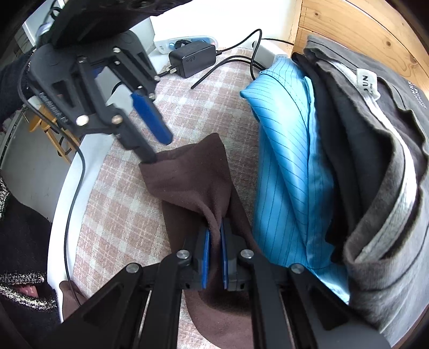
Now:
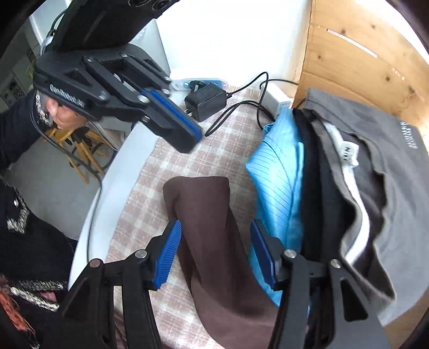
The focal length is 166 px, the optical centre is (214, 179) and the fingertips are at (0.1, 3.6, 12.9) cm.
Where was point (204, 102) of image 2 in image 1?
[190, 54]
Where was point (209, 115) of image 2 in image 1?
[196, 71]
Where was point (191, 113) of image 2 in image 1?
[175, 68]
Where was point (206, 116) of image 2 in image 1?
[193, 72]
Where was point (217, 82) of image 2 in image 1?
[205, 40]
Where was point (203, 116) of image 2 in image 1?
[189, 72]
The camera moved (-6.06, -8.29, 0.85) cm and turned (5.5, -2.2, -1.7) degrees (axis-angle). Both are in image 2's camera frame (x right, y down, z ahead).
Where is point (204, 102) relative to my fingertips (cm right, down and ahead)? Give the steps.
In image 1: (190, 54)
Lens distortion: too large to triangulate
Depth by eye ≈ 24.7 cm
Right of the camera ≈ -1.6 cm
Down from the camera ≈ -12.5 cm
From the fingertips = (right, down, depth) - fingertips = (-1.6, -12.5, 24.7) - (0.1, 3.6, 12.9) = (-1.7, -16.1, 11.8) cm
Between the fingers? no
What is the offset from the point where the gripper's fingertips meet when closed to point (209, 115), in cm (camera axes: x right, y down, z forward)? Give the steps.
In image 1: (196, 71)
Lens distortion: too large to triangulate
Depth by eye ≈ 27.3 cm
Right of the camera ≈ -0.8 cm
Down from the camera ≈ -11.1 cm
From the fingertips = (right, down, depth) - fingertips = (-0.8, -11.1, 27.3) - (0.1, 3.6, 12.9) = (-0.9, -14.7, 14.4) cm
Between the fingers? no
